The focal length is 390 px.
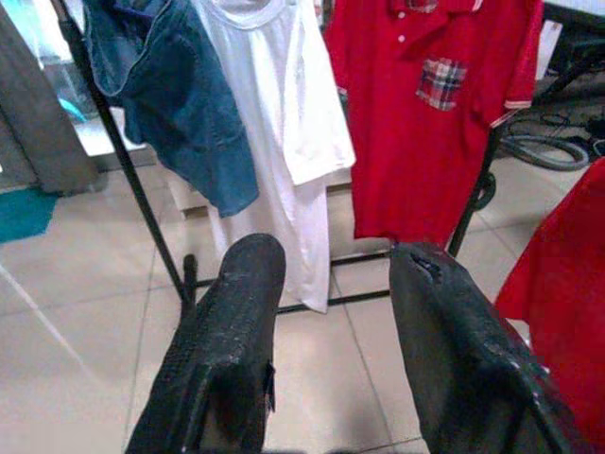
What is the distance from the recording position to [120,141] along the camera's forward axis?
71.8 cm

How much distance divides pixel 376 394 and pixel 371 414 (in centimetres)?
4.4

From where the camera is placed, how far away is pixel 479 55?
0.65 metres

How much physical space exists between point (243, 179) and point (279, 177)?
0.08 metres

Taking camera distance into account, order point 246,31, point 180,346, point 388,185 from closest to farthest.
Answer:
1. point 180,346
2. point 246,31
3. point 388,185

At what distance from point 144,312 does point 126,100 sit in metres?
0.72

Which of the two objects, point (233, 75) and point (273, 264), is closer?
point (273, 264)

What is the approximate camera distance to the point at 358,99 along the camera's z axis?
31.33 inches

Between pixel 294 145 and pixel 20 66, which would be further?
pixel 20 66

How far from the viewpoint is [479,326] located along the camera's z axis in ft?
0.21

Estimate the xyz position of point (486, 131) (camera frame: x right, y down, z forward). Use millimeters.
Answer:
(340, -177, 727)

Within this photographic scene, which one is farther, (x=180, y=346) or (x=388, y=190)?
(x=388, y=190)

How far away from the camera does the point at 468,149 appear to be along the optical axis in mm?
767

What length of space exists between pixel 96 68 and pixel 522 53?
65.7 cm

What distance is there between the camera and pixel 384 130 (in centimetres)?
80.8

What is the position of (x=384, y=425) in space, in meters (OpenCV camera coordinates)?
(0.169, 0.433, 0.834)

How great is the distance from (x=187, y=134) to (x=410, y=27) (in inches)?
17.06

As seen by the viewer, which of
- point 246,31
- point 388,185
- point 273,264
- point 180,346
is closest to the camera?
point 180,346

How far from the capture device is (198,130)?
64.0 centimetres

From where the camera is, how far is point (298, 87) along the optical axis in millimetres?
589

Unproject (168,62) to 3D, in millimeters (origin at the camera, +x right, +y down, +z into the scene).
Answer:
(-199, -235, 555)

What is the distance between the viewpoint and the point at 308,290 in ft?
3.32

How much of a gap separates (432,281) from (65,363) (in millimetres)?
1223
